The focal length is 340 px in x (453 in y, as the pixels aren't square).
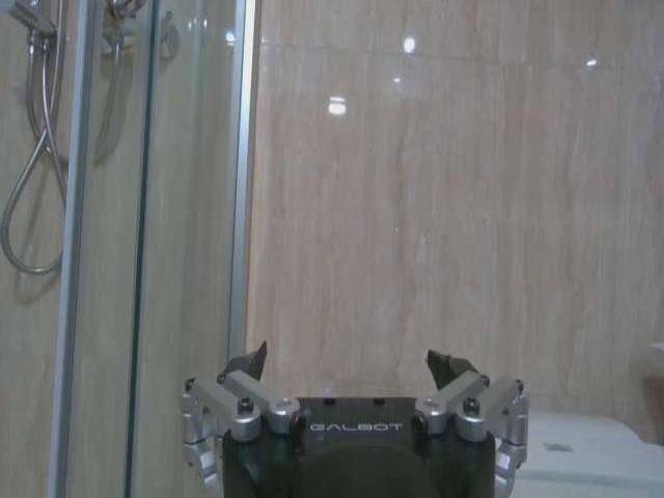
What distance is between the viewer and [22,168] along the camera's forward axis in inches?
32.37

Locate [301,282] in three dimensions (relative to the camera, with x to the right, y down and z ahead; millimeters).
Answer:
(-78, 50, 788)

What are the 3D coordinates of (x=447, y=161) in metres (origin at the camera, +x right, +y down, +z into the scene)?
(0.272, -0.168, 0.813)

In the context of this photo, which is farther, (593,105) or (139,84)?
(593,105)

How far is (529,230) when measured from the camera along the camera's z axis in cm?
79.4

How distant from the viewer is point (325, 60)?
83.4 cm

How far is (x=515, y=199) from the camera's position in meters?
0.801

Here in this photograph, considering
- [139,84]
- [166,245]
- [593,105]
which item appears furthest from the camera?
[593,105]

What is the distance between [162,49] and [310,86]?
42.9 cm

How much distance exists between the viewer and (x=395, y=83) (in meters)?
0.828

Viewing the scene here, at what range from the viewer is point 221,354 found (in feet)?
2.523

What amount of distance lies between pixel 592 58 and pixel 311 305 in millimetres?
828

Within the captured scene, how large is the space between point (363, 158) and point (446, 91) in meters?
0.241

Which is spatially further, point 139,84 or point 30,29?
point 30,29

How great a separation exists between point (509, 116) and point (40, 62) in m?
1.124

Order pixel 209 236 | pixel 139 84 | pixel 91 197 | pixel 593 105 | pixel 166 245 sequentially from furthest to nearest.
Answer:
pixel 593 105
pixel 209 236
pixel 166 245
pixel 139 84
pixel 91 197

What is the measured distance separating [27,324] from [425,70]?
1.053 m

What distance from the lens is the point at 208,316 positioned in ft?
2.324

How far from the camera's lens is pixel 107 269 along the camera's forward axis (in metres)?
0.364

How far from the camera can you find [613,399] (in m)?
0.750

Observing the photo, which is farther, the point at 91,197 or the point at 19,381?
the point at 19,381

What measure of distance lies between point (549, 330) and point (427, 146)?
425mm

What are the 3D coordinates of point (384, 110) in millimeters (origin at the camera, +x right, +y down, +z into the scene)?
(121, -263, 823)
